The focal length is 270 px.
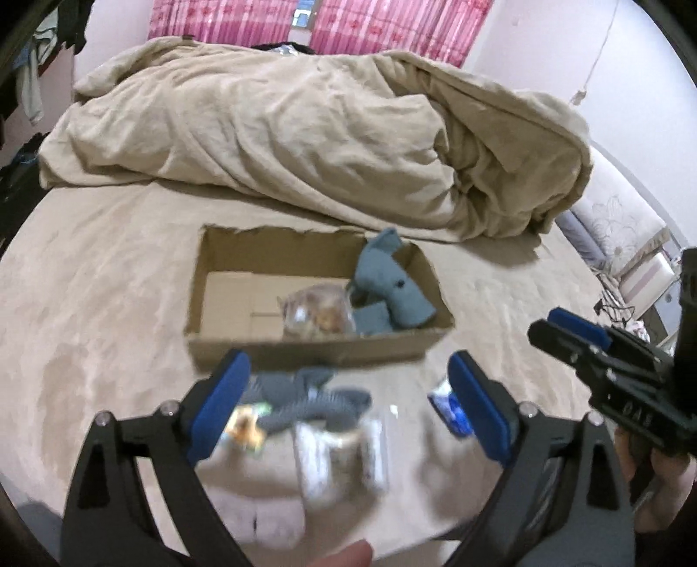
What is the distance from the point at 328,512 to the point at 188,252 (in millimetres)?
325

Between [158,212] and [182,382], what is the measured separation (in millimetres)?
261

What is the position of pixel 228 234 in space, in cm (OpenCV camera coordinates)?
(-12.3, -5.0, 25.2)

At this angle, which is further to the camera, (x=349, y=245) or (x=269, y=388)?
(x=349, y=245)

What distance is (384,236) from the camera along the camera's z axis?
29.7 cm

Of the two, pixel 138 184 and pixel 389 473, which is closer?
pixel 389 473

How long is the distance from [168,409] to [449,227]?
1.697 feet

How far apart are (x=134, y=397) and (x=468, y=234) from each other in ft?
1.95

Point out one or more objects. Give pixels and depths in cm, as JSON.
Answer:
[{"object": "grey sock", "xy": [304, 397], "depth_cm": 19.8}, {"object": "bunched beige duvet", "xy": [304, 130], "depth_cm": 33.5}, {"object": "grey-blue cloth", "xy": [387, 287], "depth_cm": 27.8}, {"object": "small yellow packet", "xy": [246, 429], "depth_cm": 17.6}, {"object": "open cardboard box", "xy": [304, 348], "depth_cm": 21.6}]

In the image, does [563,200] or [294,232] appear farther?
[563,200]

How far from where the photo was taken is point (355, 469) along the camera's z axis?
179 millimetres

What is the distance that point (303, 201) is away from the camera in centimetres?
38.0

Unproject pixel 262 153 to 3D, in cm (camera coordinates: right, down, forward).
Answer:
(-12.4, -18.7, 34.0)

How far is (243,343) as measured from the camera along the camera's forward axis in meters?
0.19

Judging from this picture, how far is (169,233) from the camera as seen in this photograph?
0.30 metres

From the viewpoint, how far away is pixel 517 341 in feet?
1.23

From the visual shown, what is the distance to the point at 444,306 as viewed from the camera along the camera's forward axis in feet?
0.89

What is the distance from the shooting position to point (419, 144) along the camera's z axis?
0.35 meters
